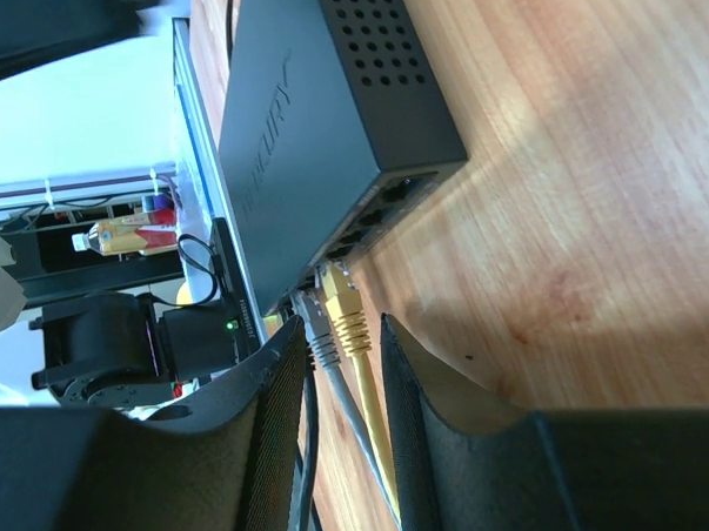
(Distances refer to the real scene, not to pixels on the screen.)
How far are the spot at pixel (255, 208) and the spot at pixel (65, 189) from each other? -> 0.56 m.
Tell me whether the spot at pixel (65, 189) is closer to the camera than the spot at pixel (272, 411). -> No.
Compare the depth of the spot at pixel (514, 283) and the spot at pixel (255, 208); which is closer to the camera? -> The spot at pixel (514, 283).
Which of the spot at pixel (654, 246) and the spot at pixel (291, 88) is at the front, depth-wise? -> The spot at pixel (654, 246).
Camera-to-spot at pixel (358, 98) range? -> 0.10 m.
